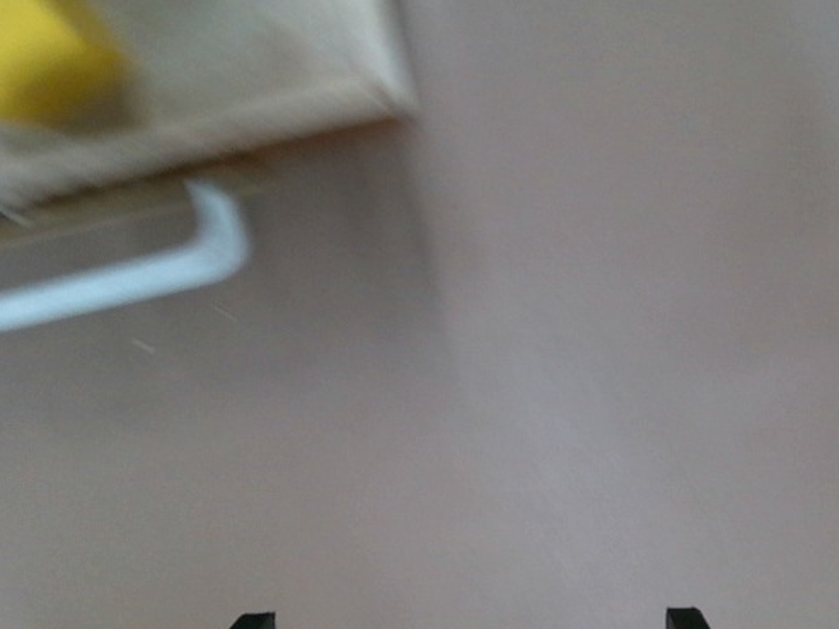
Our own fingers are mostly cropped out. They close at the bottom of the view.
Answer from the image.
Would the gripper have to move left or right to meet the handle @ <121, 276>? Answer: left
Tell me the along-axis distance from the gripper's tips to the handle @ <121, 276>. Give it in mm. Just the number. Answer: 242
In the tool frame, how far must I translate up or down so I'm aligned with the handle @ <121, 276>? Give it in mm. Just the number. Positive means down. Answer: -95
